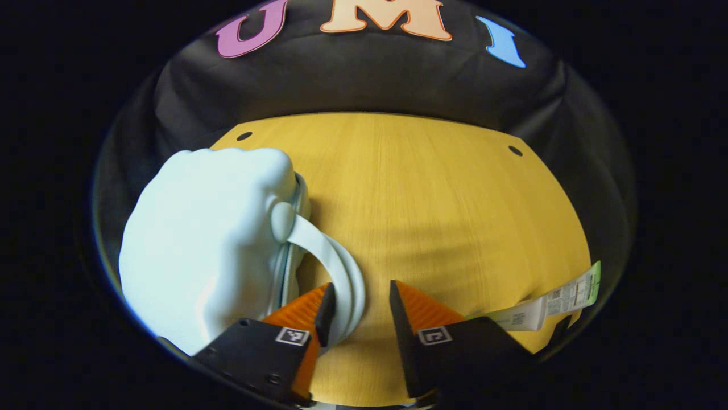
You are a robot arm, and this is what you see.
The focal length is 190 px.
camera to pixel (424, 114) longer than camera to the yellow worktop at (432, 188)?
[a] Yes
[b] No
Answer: a
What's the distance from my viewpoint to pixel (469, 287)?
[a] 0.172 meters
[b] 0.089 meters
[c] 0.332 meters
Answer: a
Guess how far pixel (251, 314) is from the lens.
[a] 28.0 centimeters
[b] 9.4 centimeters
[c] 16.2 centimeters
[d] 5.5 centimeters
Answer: b
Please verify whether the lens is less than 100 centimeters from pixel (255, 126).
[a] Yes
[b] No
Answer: a
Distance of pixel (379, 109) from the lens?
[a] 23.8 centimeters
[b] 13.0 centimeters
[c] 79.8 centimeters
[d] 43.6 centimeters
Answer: d
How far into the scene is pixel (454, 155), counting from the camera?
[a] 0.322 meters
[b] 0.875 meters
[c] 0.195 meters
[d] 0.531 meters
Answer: a
